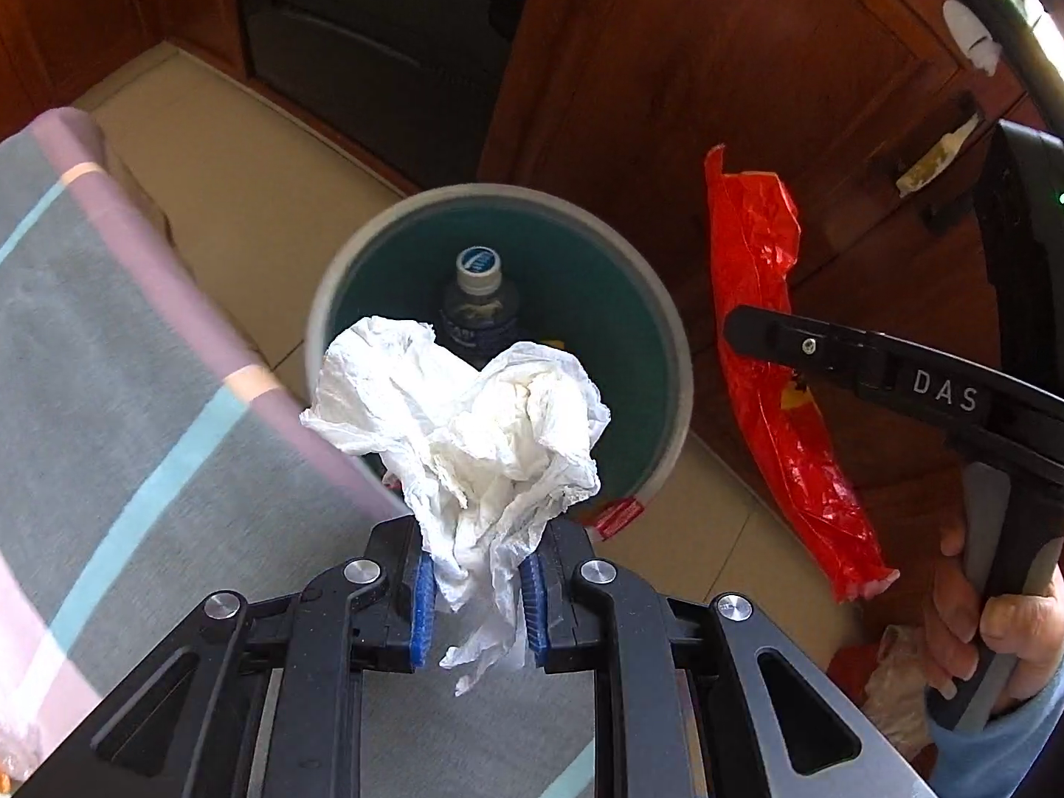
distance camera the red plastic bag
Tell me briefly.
14.9 centimeters or so.

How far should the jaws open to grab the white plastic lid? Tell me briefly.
The white plastic lid: about 3.1 centimeters.

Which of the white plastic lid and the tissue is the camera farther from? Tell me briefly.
The white plastic lid is deeper.

